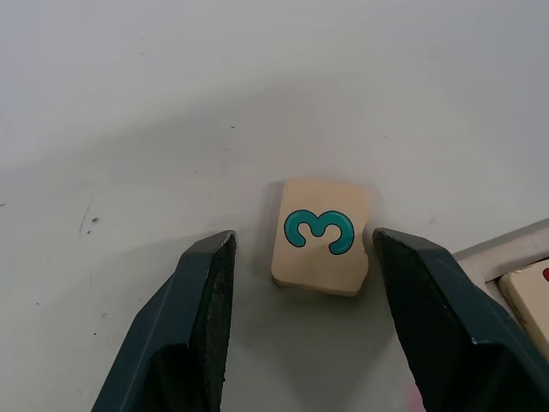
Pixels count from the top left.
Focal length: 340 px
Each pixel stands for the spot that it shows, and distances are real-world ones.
Q: Distance from the spot at pixel column 268, row 342 to the spot at pixel column 312, row 123? Answer in a sentence.
A: Between the spot at pixel column 312, row 123 and the spot at pixel column 268, row 342, the distance is 80 millimetres.
Q: Compare the depth of the spot at pixel column 280, row 137 and the spot at pixel column 268, row 342. Which is farther? Answer in a sentence.
A: Seen from the camera, of the spot at pixel column 280, row 137 and the spot at pixel column 268, row 342 the further one is the spot at pixel column 280, row 137.
Q: Determine the distance from the spot at pixel column 280, row 137 to the spot at pixel column 208, row 173. Answer in a sentence.
A: distance from the spot at pixel column 280, row 137 to the spot at pixel column 208, row 173 is roughly 30 millimetres
Q: Give me the range from the camera to the spot at pixel column 208, row 173. Answer in a sentence.
A: The estimated depth of the spot at pixel column 208, row 173 from the camera is 118 millimetres.
Q: what depth is the spot at pixel column 123, row 349 at
Answer in a sentence.
A: From the lens, the spot at pixel column 123, row 349 is about 57 millimetres away.
Q: Is it the case that the spot at pixel column 26, row 320 is closer to the camera than the spot at pixel column 312, row 123? (yes/no)
A: yes
Q: Compute the depth of the spot at pixel column 266, row 334 in camera coordinates. Answer in a sentence.
A: The spot at pixel column 266, row 334 sits 94 millimetres from the camera.
